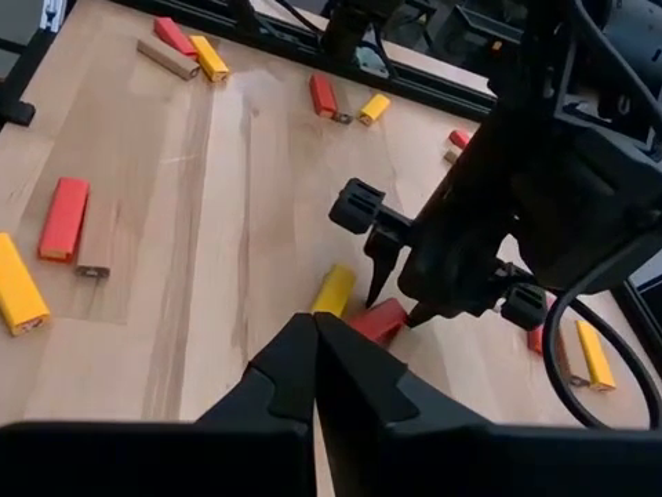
Prompt: Which way should the wrist camera pan, right or left, to bring the yellow block at <17, 297> to the middle of the image?
Response: Left.

Prompt: If a loop walks image rows from top to bottom, which of the red block at <64, 222> or the yellow block at <17, 297> does it hit first?
Response: The red block.

